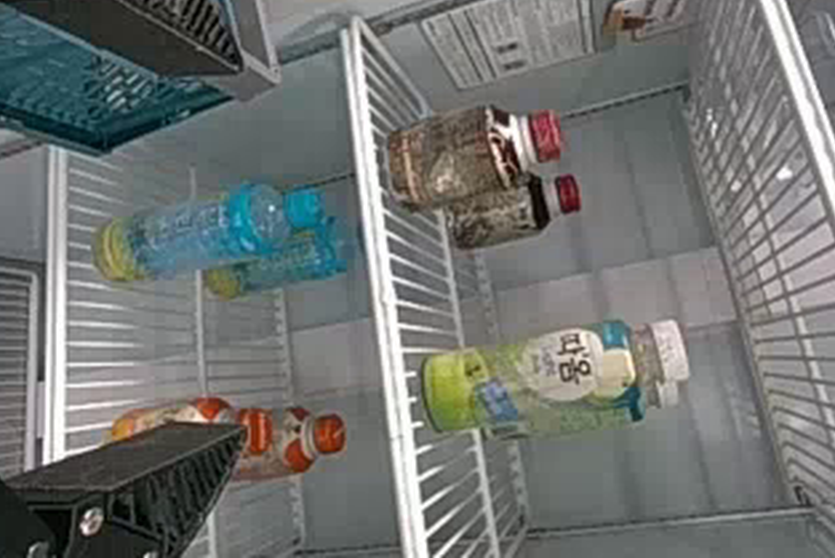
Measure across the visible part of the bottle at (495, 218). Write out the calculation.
True size ≈ 12.7 cm
Edges: (451, 234), (577, 189)
Size in pixels = √((577 - 451)² + (234 - 189)²) = 134 px
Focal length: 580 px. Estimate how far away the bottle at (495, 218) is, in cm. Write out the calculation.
Distance = focal length · true size / size in pixels = 580 · 12.7 / 134 = 55.0 cm
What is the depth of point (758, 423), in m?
0.61
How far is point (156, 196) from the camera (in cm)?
60.0
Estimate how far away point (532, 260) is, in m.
0.71
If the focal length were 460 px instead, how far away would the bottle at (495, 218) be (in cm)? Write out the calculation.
Distance = focal length · true size / size in pixels = 460 · 12.7 / 134 = 43.6 cm
